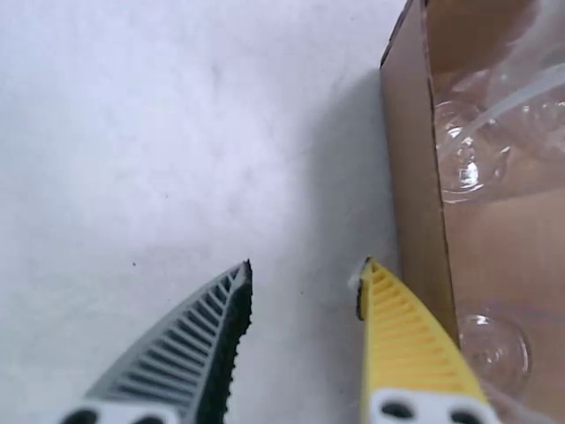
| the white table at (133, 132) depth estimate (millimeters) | 159 |
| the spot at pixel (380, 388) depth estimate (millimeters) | 77 |
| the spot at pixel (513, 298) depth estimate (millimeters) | 152 |
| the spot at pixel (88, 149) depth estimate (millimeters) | 159 |
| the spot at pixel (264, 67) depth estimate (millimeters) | 161 |
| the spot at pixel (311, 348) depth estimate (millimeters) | 157 |
